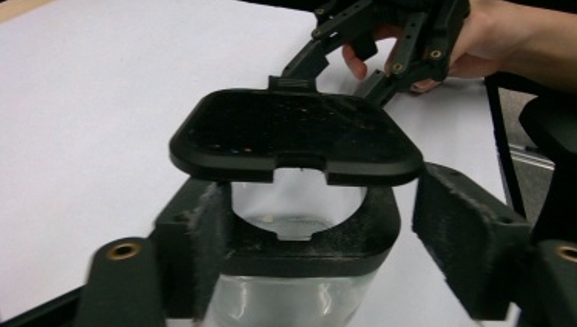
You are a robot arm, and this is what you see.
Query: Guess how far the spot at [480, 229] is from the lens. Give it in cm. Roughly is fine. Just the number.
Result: 7
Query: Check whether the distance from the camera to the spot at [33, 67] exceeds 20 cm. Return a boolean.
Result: True
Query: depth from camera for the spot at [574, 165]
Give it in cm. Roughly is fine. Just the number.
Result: 26
